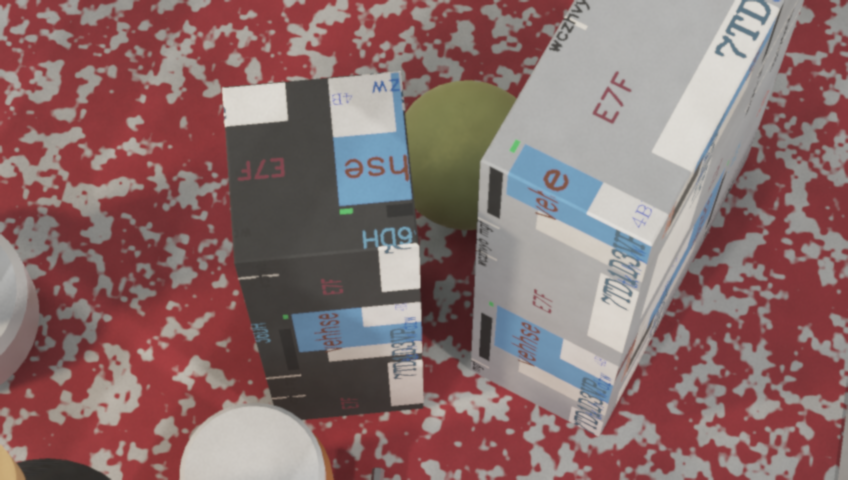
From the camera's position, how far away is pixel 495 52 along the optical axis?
0.944m

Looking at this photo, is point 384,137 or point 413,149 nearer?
point 384,137

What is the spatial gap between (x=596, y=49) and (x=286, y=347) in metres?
0.186

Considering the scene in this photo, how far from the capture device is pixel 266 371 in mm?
809

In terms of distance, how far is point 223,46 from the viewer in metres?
0.946

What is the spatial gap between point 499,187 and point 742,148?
0.687 feet

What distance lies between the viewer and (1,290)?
86.6 centimetres

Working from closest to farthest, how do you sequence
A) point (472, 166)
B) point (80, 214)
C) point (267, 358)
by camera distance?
point (267, 358) < point (472, 166) < point (80, 214)

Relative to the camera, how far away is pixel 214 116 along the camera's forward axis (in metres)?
0.933

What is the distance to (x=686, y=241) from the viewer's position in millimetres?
804

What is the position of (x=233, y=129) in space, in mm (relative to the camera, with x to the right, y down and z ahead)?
(-68, -39, 709)

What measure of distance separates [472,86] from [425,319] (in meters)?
0.108

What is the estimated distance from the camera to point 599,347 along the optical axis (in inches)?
30.37

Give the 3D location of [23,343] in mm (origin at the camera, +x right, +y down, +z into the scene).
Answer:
(-176, 46, 876)

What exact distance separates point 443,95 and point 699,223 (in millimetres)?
128

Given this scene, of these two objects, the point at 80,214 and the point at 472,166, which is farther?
the point at 80,214

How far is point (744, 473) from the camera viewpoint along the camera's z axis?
870 millimetres

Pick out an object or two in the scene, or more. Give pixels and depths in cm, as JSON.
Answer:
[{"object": "box", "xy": [327, 241], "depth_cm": 69.3}]
